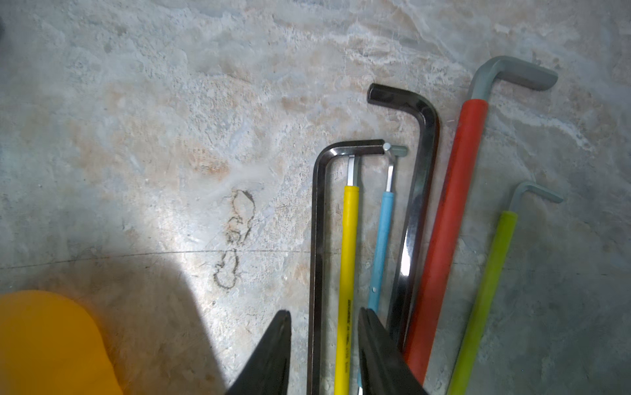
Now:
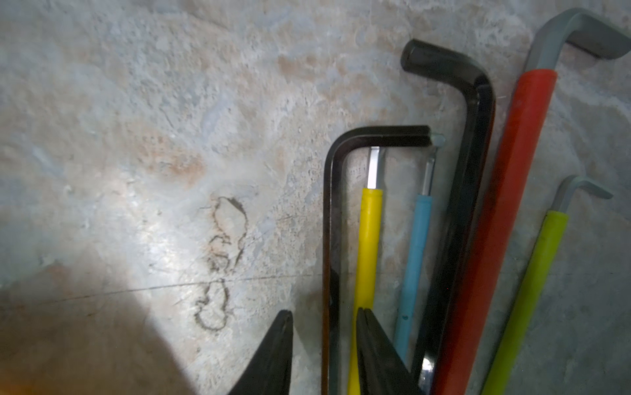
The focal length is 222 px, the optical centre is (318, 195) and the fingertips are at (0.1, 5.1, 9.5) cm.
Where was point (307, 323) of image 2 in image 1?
[294, 290]
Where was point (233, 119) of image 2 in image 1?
[250, 138]
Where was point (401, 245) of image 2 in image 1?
[371, 233]
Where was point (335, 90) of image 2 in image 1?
[319, 118]
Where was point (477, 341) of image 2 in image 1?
[436, 318]
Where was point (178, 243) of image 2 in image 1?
[207, 221]
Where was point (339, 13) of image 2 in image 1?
[323, 69]
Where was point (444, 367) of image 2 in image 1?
[409, 341]
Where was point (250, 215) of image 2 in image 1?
[257, 203]
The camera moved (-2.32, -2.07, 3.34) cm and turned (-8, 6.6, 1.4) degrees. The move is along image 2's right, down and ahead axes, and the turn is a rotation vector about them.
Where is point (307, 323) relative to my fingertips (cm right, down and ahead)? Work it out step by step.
Match in image 1: (294, 290)
Lens distortion: small
Corrected for the turn = (294, 290) rotated by (8, -6.6, -1.4) degrees = (271, 257)
Shift in y = 257 - 323 = -66 px
Pixels from centre = 257 - 195 = 62 px
Depth = (focal length * move down - pixels from centre * move ahead) / shift = (222 * (-2.07) - 62 * 3.34) / (-66) = (-459.54 - 207.08) / (-66) = -666.62 / (-66) = 10.1 cm
Right of the camera ~ -0.5 cm
Down from the camera ~ 5.4 cm
From the fingertips = (right, down, depth) - fingertips = (-0.5, 5.4, 10.1) - (0.1, 5.1, 9.5) = (-0.6, 0.3, 0.6) cm
Between the fingers? yes
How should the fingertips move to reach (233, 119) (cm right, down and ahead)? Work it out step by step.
Match in image 1: (250, 138)
Lens distortion: small
Corrected for the turn = (250, 138) rotated by (8, -6.6, -1.4) degrees = (215, 102)
Shift in x = 215 - 233 = -18 px
Pixels from centre = 215 - 318 = -103 px
Depth = (focal length * move right - pixels from centre * move ahead) / shift = (222 * (-2.32) - (-103) * 3.34) / (-18) = (-515.04 - (-344.02)) / (-18) = -171.02 / (-18) = 9.5 cm
Right of the camera ~ -3.7 cm
Down from the camera ~ -3.0 cm
From the fingertips = (right, down, depth) - fingertips = (-3.7, -3.0, 9.5) - (0.1, 5.1, 9.5) = (-3.8, -8.1, 0.0) cm
Between the fingers? no
